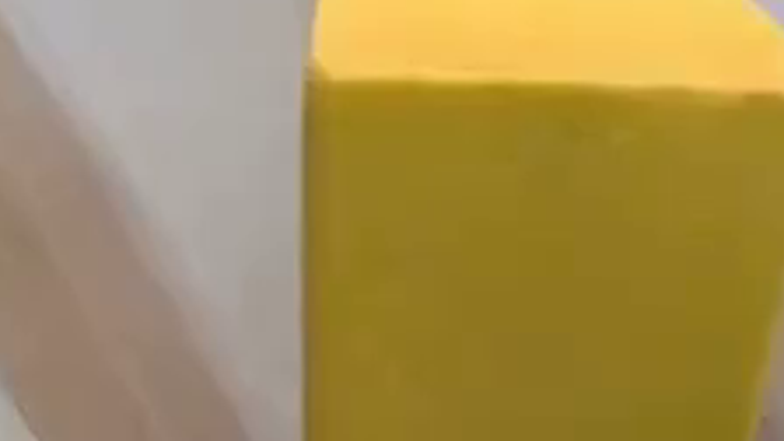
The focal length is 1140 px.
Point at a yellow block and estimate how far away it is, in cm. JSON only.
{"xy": [544, 365], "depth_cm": 7.2}
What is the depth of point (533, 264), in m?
0.068
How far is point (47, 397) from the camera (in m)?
0.196
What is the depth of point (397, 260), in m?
0.069
